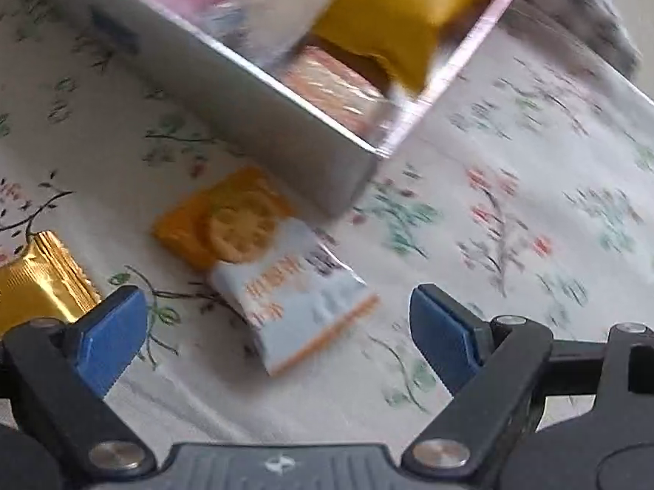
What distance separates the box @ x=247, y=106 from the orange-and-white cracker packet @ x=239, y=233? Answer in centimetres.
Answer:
~4.7 cm.
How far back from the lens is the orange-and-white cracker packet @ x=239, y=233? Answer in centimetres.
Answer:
~19.0 cm.
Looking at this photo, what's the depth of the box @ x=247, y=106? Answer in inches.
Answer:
~7.9 in.
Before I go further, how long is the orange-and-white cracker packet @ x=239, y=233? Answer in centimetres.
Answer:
~7.1 cm.
